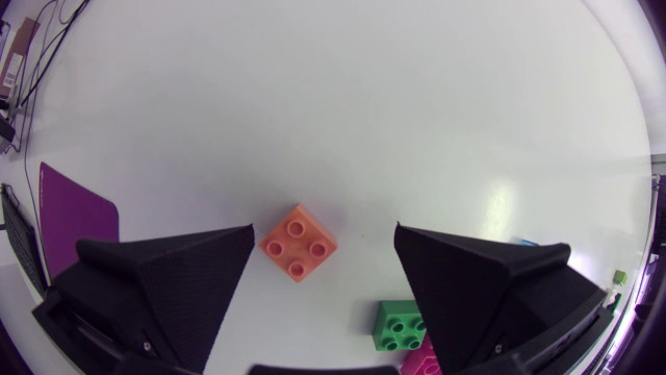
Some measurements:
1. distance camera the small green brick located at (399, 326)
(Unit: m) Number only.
0.12
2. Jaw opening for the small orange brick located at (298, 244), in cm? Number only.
3
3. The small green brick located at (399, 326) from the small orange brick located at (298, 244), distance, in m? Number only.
0.08
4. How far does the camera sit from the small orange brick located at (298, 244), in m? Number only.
0.12
